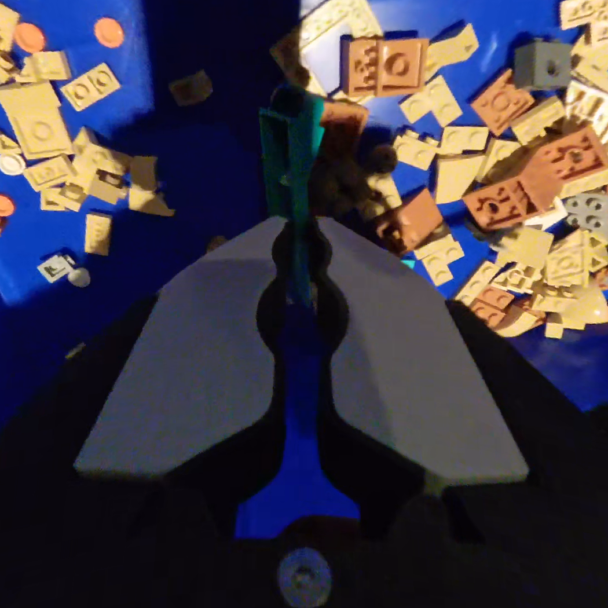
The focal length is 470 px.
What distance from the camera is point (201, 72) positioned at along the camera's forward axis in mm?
138

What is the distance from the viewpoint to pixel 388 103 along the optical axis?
151 millimetres

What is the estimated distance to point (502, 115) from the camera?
156mm

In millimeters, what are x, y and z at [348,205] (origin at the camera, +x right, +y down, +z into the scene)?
(15, -35, 156)

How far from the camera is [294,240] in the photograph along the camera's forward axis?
0.134m

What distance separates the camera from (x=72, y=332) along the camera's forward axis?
200mm

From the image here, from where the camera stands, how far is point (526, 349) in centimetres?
21.0

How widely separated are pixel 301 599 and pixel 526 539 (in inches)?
1.11

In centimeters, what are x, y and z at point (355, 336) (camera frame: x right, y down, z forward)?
(0.9, 0.5, 8.7)

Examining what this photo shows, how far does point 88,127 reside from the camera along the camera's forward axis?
14.9 centimetres

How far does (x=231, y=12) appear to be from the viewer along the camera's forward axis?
0.131 metres

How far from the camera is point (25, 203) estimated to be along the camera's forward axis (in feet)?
0.538

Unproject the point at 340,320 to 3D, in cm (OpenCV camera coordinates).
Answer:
(0.7, 0.2, 9.6)
